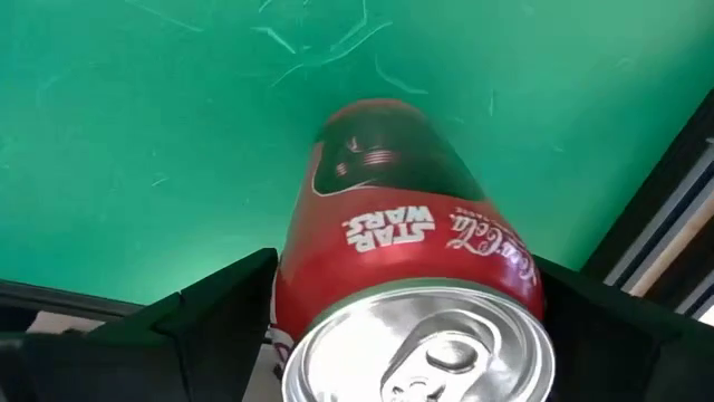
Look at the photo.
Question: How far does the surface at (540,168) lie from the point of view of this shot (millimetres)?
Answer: 172 millimetres

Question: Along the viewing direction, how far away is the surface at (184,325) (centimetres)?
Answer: 6.1 centimetres

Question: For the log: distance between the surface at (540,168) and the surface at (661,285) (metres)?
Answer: 0.091 metres

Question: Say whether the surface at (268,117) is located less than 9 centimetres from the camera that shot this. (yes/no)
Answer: No

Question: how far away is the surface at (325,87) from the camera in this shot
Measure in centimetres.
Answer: 15.5 centimetres

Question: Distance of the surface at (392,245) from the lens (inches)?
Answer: 2.7 inches

